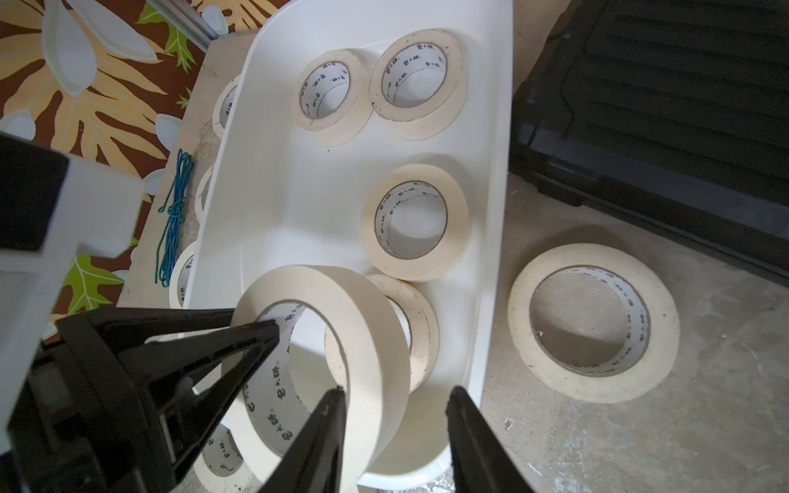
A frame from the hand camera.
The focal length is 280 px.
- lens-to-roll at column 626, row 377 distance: 20.3 centimetres
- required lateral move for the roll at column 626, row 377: right
